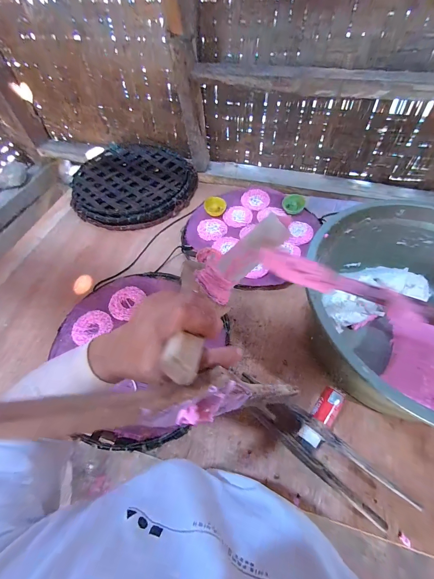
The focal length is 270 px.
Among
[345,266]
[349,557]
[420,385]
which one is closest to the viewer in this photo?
[420,385]

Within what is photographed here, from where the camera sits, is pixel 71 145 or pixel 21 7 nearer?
pixel 21 7

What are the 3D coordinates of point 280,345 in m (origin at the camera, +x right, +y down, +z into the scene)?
(0.131, 0.116, 0.552)

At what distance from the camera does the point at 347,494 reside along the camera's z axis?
375mm

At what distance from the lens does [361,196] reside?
0.850 metres

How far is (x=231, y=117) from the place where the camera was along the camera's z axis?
0.879 m

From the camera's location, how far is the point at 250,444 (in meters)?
0.455

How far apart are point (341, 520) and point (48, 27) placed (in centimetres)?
141.1

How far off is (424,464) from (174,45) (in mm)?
1030

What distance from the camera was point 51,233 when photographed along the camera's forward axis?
0.755 meters

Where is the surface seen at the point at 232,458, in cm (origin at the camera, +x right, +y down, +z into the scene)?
(2.6, 28.0, 44.4)

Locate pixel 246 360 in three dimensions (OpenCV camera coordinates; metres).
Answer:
(0.059, 0.142, 0.535)

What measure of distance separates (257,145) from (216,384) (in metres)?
0.928

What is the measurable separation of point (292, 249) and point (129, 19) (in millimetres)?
802

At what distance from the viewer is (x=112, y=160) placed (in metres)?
0.932

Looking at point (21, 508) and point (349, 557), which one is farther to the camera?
point (349, 557)

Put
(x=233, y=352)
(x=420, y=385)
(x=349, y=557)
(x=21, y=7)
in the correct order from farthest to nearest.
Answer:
1. (x=349, y=557)
2. (x=21, y=7)
3. (x=420, y=385)
4. (x=233, y=352)

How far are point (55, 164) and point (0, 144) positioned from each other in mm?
192

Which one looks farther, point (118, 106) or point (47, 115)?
point (47, 115)

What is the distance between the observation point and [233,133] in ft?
2.987

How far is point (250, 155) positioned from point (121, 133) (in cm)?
49.4

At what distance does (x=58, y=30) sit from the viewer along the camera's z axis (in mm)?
820

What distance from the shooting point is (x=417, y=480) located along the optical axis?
0.425 m
